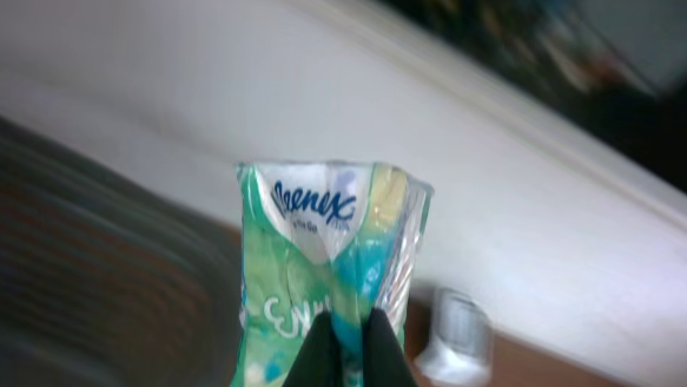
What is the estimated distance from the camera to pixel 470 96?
42.8cm

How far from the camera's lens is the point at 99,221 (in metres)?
0.530

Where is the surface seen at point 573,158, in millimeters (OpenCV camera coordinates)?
(290, -44, 471)

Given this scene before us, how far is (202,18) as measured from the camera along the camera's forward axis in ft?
1.364

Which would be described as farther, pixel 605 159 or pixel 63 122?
pixel 63 122

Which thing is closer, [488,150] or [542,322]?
[488,150]

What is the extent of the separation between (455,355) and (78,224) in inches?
22.34

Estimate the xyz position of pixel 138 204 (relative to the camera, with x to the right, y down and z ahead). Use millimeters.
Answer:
(-304, 17, 574)

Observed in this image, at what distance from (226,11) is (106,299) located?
0.369 metres

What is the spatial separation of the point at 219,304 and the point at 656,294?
2.255 ft

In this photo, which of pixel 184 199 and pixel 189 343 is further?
pixel 184 199

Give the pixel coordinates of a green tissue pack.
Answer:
(329, 255)

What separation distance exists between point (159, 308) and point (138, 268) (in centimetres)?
6.4

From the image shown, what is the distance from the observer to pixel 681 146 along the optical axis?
677 mm

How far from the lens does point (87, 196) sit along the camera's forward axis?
1.790ft

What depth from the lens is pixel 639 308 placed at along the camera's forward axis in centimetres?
63.0

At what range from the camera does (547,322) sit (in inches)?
27.27

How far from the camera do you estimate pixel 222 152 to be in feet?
1.742
